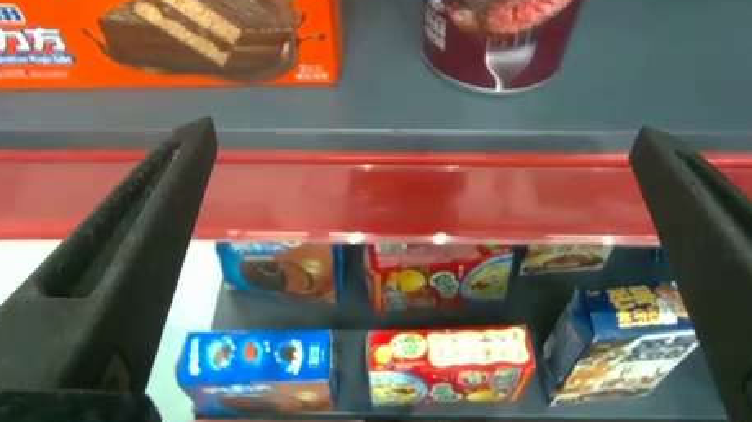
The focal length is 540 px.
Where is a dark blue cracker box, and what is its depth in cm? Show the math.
Pixel: (252, 372)
Edge pixels: (177, 375), (334, 371)
Size in pixels = √((334 − 177)² + (375 − 371)²) = 157 px
Real size ≈ 13.5 cm
Distance = focal length × real size / size in pixels = 540 × 13.5 / 157 = 46.4 cm
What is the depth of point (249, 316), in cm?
57.7
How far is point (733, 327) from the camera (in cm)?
8.8
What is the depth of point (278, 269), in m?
0.561
